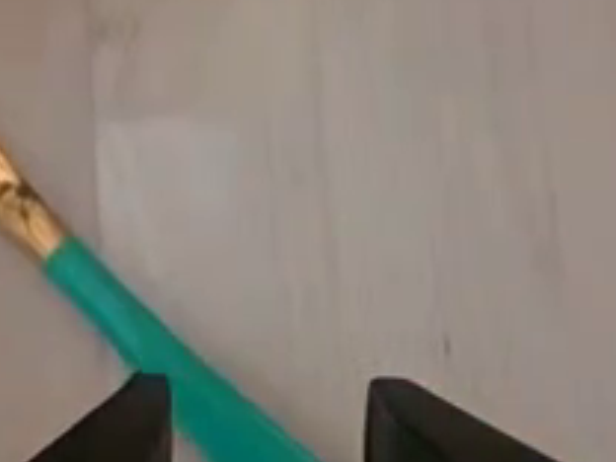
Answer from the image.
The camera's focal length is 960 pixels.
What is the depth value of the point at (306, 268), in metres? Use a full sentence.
In this image, the depth of the point at (306, 268) is roughly 0.204 m.
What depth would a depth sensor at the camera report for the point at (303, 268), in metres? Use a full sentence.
From the lens, the point at (303, 268) is about 0.204 m away.
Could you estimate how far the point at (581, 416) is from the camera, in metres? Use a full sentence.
In this image, the depth of the point at (581, 416) is roughly 0.208 m.
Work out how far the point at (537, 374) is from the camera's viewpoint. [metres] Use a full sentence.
Measured from the camera, the point at (537, 374) is 0.208 m away.
